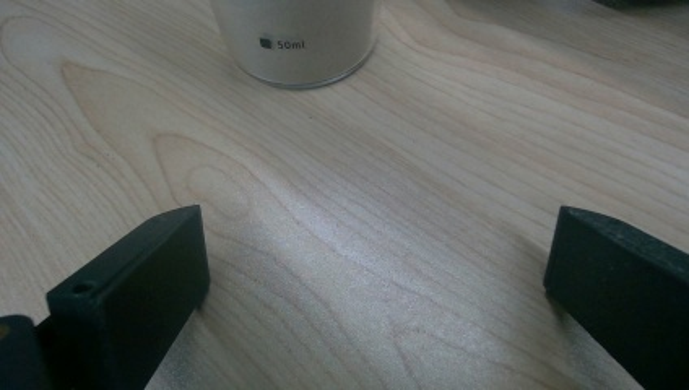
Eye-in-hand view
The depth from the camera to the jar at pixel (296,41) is 0.110m.
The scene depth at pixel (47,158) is 0.115m.
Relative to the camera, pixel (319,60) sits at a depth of 0.119m.
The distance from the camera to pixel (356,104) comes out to 0.124m.
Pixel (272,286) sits 0.094m from the camera.
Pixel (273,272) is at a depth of 0.096m.
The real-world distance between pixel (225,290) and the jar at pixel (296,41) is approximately 0.077m.
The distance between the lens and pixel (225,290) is 0.094m.
